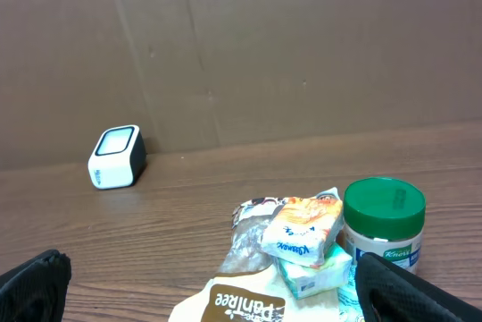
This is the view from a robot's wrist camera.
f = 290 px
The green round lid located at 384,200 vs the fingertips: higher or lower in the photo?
higher
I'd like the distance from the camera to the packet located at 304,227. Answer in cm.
23.4 centimetres
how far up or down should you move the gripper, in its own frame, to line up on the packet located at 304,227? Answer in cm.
down: 7.6 centimetres
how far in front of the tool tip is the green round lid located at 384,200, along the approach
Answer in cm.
14.7 centimetres
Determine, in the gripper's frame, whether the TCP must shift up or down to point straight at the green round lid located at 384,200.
down
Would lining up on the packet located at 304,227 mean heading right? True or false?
true
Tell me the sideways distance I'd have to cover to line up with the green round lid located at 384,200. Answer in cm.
right: 14.7 centimetres
